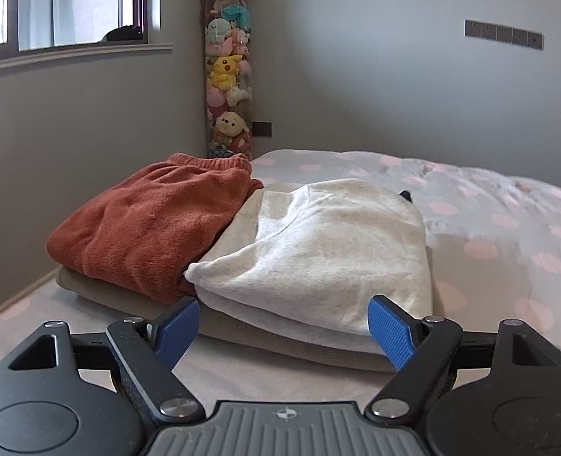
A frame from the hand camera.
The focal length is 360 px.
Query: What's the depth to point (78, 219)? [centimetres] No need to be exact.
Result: approximately 51 centimetres
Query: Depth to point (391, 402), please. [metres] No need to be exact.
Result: approximately 0.06 metres
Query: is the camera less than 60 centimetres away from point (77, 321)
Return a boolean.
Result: true
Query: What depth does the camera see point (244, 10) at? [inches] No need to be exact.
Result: approximately 68 inches
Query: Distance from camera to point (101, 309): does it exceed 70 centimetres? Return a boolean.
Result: false
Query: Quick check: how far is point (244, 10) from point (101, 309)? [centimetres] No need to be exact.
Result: approximately 182 centimetres
